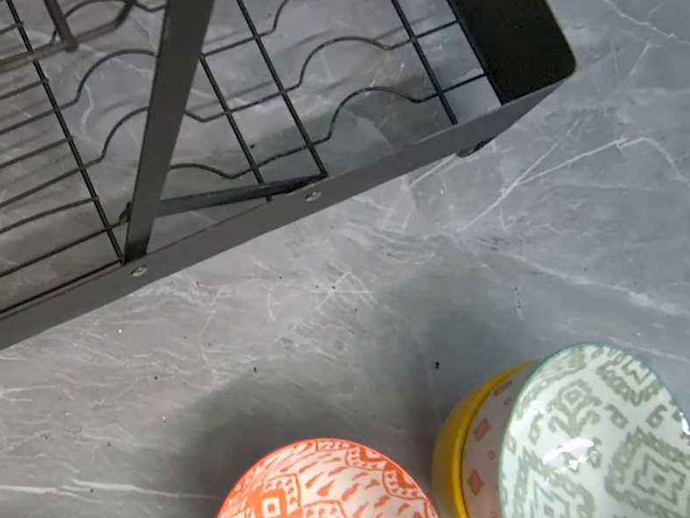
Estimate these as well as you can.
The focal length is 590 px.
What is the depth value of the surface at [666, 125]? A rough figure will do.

about 49 centimetres

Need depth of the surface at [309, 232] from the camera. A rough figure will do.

about 37 centimetres

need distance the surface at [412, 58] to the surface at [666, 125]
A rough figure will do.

about 18 centimetres

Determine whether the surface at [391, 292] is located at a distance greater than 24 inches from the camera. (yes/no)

no

